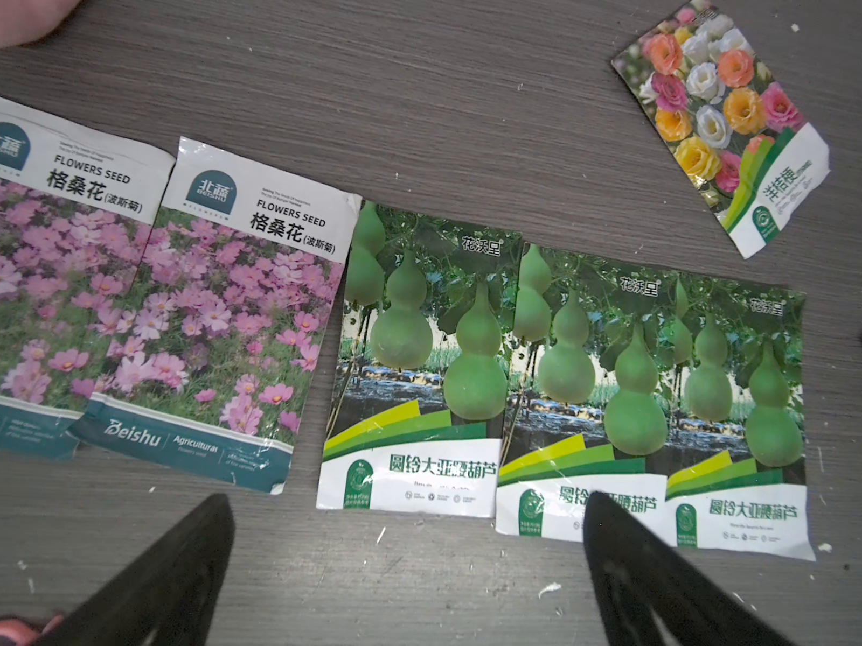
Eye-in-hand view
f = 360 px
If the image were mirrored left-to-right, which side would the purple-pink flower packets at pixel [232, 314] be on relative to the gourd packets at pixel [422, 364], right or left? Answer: right
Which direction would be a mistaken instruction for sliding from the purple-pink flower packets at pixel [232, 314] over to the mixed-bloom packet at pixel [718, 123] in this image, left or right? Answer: left
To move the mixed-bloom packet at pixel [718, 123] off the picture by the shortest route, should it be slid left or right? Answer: right
